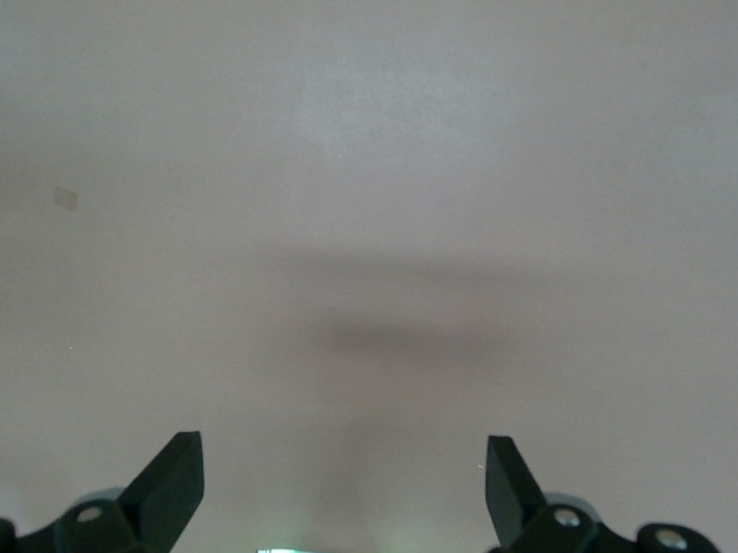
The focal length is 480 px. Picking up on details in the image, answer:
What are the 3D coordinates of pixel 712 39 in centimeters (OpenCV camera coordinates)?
(37.6, -26.0, 51.1)

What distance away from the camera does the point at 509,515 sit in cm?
12.3

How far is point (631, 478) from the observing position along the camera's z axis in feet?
2.08

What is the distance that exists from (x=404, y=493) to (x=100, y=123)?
605mm

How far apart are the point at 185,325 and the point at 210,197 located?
6.59 inches

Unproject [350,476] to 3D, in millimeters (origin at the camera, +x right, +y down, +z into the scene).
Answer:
(-24, 270, 653)

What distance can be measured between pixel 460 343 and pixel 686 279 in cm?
28.3

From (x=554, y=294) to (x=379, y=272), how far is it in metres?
0.21

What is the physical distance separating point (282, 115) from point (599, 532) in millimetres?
534

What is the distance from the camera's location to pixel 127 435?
2.157 feet

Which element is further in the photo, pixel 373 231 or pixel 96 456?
pixel 96 456

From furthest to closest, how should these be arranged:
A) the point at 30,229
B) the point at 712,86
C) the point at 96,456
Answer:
the point at 96,456
the point at 30,229
the point at 712,86

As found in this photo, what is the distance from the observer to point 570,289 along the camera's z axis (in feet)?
1.91

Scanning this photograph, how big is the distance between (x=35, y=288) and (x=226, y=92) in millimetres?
350

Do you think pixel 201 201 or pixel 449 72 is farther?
pixel 201 201

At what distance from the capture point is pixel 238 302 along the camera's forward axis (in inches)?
23.91

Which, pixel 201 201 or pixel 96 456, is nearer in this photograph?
pixel 201 201

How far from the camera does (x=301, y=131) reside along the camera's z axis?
0.56 m

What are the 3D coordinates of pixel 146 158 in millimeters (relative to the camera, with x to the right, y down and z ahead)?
(-264, -140, 574)

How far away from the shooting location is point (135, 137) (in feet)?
1.87

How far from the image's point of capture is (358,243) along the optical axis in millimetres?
583

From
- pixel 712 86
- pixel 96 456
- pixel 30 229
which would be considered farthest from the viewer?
pixel 96 456

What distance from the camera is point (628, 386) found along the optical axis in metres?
0.60
